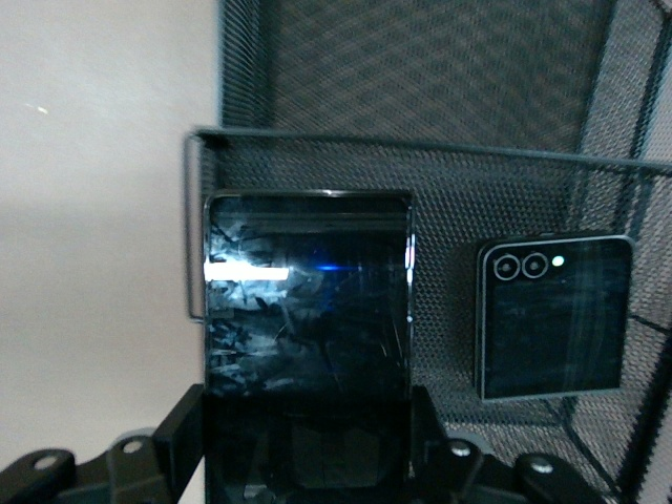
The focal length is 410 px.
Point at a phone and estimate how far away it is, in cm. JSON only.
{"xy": [551, 293], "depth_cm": 19.0}
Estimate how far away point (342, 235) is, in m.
0.136
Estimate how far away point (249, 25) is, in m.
0.208
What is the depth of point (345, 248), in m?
0.136
